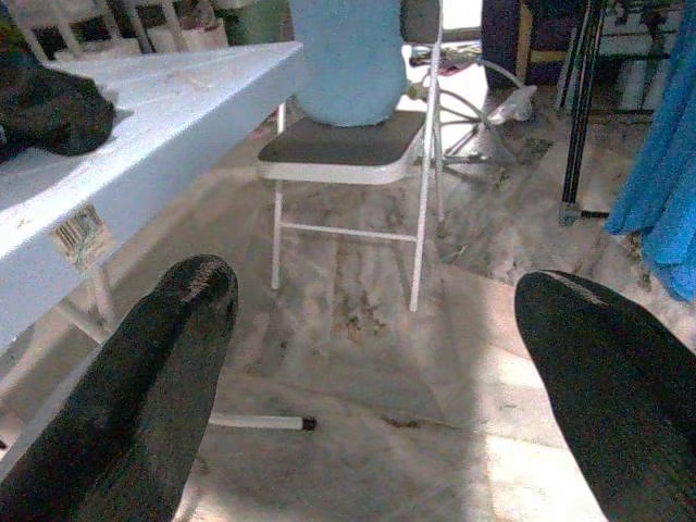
Prompt: How far away does the point at column 212, row 106 sit from the point where this was shot in centimetres?
Response: 38.9

Prompt: How far away does the point at column 108, row 201 sit from the point where this was shot in centimetres?
Response: 29.0

Prompt: How far away does the point at column 589, row 19 sit from the point where this was shot in centimetres?
Response: 116.4

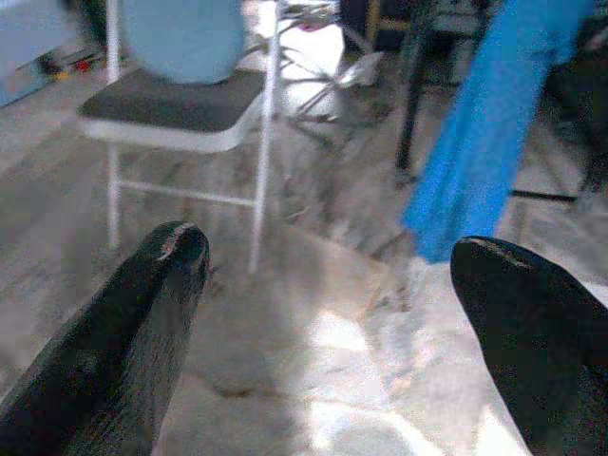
Prompt: How far away does the point at column 389, row 291 sit from the point where this was shot in centimetres?
Response: 96.4

Prompt: How far away does the point at column 259, row 261 sit from the point where this was shot in centimetres?
Response: 101.3

Prompt: How far away does the point at column 360, row 244 sit from the point where this was shot in centimetres?
Response: 106.6

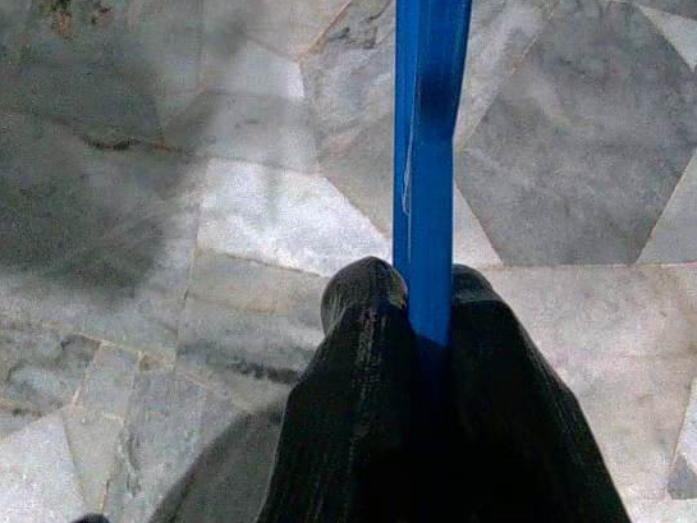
Prompt: How far away does the point at column 307, row 302 sit from the point where this was shot in centimetres?
Response: 71.5

Prompt: How far away does the point at column 289, row 216 sit from the point where this was shot in centimetres?
Response: 75.5

Prompt: How far away does the point at column 93, row 72 sit from the point where this was shot in centimetres?
Response: 85.5

